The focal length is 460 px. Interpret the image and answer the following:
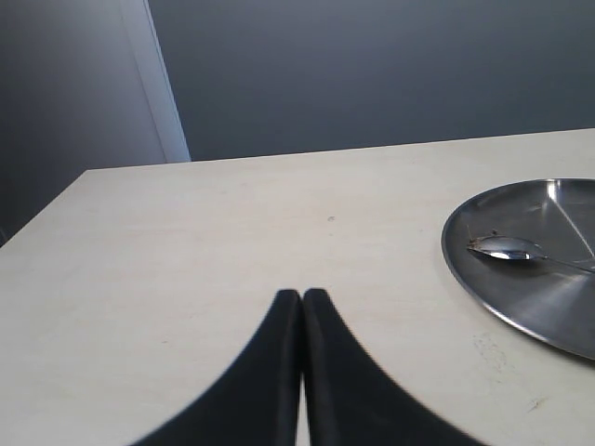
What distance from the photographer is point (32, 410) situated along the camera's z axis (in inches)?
13.69

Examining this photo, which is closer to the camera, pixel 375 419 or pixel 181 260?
pixel 375 419

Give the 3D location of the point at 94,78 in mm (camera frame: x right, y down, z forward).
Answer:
(-434, -267, 996)

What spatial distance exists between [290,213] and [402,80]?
550mm

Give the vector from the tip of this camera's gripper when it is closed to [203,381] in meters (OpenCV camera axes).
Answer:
(-0.072, 0.105, 0.231)

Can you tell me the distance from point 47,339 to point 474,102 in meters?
0.92

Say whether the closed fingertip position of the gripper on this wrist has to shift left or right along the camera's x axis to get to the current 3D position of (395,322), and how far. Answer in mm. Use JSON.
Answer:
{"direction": "right", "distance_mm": 81}

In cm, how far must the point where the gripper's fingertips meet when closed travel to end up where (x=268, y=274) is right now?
34.2

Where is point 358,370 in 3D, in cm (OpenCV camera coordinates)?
(1.1, 2.9, 8.0)

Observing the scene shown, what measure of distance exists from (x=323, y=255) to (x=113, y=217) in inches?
11.71

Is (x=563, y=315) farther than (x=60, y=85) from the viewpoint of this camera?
No

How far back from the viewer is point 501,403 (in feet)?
1.01

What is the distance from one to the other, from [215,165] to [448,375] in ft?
1.60

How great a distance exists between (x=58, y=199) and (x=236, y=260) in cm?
34.8

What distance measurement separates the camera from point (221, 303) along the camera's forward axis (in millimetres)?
429

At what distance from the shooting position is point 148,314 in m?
0.43

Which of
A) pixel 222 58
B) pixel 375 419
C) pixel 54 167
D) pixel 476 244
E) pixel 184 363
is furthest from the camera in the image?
pixel 54 167

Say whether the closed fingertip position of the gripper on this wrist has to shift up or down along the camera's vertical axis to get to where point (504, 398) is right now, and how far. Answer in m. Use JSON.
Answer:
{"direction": "down", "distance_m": 0.100}

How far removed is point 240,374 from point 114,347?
36.2 centimetres

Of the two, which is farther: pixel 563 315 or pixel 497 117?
pixel 497 117

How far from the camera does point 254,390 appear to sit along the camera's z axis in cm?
7.2

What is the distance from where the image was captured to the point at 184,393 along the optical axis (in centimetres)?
34.3

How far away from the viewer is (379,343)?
0.36 metres

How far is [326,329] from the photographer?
93 millimetres

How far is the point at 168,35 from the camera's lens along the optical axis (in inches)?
36.86

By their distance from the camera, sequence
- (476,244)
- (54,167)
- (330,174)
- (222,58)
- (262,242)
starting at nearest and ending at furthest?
(476,244), (262,242), (330,174), (222,58), (54,167)

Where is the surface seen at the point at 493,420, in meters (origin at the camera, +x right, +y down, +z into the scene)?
(0.128, 0.141, 0.300)
